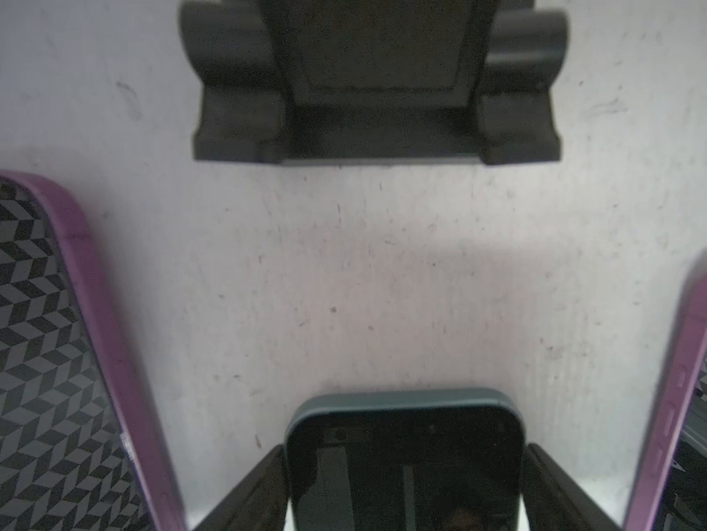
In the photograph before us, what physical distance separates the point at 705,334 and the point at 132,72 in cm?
16.9

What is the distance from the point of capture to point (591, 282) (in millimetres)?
81

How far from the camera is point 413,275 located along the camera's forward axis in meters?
0.09

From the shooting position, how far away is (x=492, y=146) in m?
0.06

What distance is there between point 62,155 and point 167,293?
0.131ft

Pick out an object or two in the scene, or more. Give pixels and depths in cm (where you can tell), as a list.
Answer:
- table [355,275]: 8.8 cm
- black phone stand [378,92]

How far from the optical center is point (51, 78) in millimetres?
89

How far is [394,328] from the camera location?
0.09 m

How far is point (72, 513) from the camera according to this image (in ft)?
0.32

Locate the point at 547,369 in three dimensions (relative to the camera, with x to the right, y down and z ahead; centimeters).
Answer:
(6.3, 3.1, 8.6)

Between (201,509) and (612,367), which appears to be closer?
(612,367)

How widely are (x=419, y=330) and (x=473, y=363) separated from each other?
2.0 centimetres

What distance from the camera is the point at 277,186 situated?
8.7cm

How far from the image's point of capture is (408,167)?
3.23 inches

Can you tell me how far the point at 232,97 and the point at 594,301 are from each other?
109 millimetres

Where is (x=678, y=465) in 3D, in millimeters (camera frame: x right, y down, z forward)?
(111, 64, 81)
